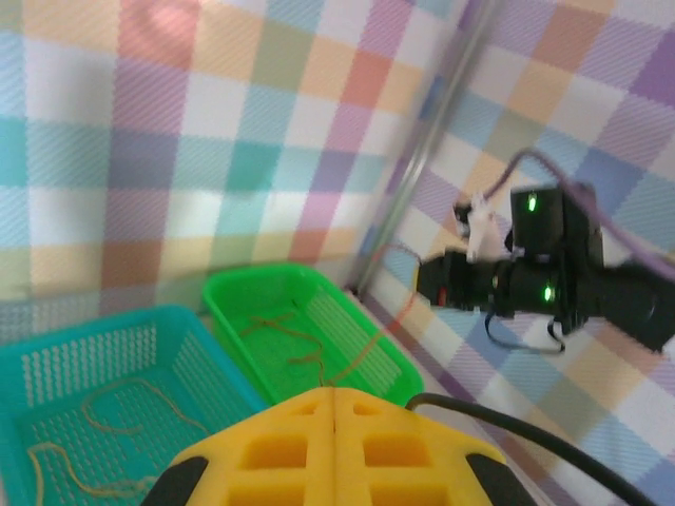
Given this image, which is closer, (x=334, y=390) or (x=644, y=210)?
(x=334, y=390)

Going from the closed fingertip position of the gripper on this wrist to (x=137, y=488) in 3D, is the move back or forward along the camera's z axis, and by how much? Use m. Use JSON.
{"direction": "forward", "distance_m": 0.397}

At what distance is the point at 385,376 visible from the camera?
0.729m

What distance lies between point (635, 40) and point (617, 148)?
155 mm

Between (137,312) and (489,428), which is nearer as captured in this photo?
(137,312)

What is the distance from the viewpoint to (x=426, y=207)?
3.010 ft

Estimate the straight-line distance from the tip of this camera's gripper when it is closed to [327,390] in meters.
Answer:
0.010

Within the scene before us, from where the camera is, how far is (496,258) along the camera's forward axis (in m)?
0.437

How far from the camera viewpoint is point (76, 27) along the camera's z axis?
442 mm

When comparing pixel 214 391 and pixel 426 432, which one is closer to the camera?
pixel 426 432

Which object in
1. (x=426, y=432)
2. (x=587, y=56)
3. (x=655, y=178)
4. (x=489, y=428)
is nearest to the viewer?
(x=426, y=432)

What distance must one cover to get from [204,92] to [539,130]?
562mm

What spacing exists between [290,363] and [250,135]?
0.399 metres

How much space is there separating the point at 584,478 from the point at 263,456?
85.6cm

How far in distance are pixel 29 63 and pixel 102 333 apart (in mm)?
334

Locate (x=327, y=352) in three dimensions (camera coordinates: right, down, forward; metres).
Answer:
(-0.008, 0.189, 0.800)

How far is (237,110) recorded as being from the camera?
60.8 cm

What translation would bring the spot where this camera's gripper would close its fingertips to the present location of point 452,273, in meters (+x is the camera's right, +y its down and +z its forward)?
(0.130, -0.015, 0.352)

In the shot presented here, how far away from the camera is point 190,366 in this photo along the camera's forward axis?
2.006ft

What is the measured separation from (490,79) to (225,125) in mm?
511

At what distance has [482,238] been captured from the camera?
45.2 cm

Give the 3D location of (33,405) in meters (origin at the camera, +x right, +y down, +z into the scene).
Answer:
(-0.380, 0.192, 0.522)

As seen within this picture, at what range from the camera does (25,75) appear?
17.35 inches

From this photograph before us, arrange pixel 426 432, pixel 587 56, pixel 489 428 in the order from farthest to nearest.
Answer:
pixel 489 428 > pixel 587 56 > pixel 426 432

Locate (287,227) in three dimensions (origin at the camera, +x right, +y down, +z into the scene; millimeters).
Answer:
(-86, -53, 812)

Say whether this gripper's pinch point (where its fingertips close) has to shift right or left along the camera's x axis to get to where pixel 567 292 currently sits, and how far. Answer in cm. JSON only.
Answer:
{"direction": "right", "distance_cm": 20.5}

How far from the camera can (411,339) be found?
97.9 cm
